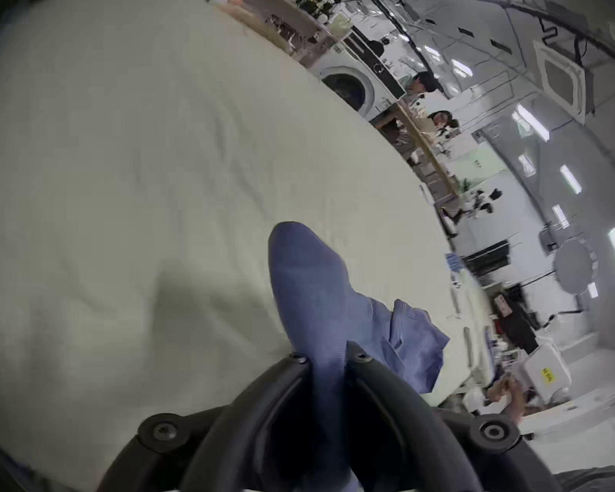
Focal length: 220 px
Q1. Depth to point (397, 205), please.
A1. about 63.6 centimeters

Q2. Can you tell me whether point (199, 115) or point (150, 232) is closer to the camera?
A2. point (150, 232)

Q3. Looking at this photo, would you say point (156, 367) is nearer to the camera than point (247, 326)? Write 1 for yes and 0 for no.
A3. 1

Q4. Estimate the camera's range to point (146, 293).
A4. about 14.0 centimeters

